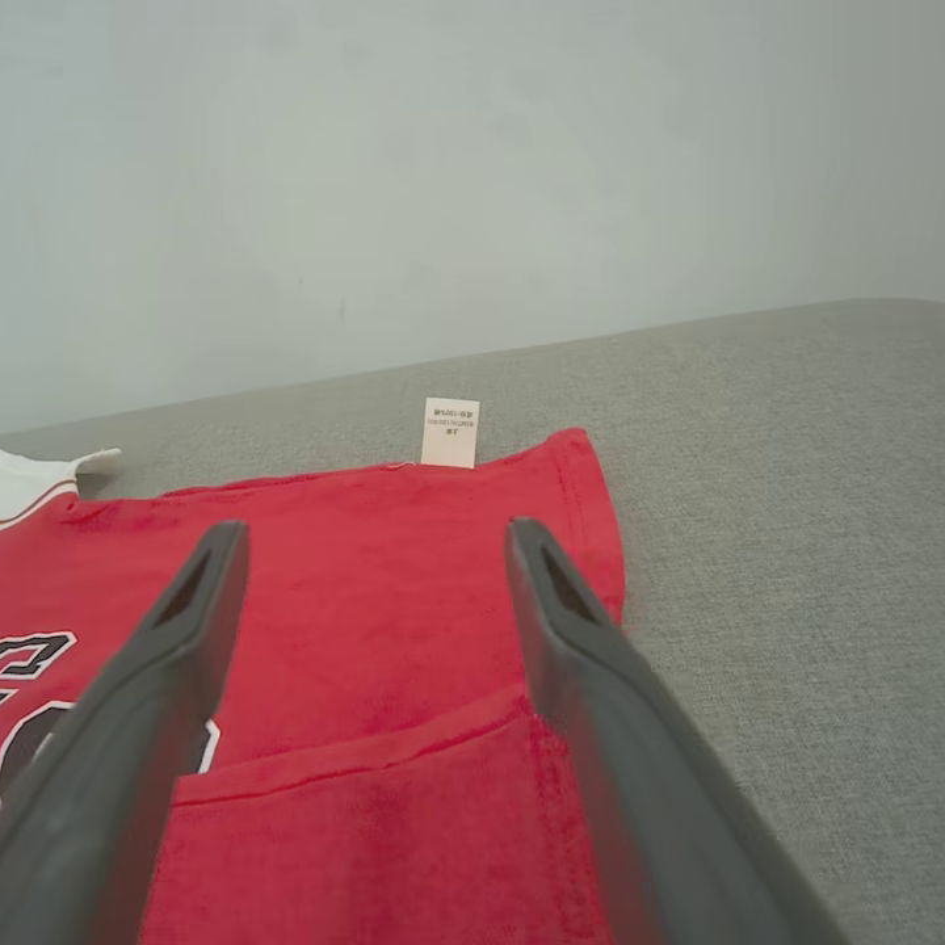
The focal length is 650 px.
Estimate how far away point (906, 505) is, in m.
0.24
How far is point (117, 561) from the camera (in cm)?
29.1
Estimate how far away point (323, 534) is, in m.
0.28
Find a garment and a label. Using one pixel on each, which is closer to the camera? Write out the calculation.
Garment: at (378, 824), depth ≈ 17.3 cm
Label: at (448, 415), depth ≈ 29.5 cm
Comparison: 17.3 < 29.5
Closer: garment
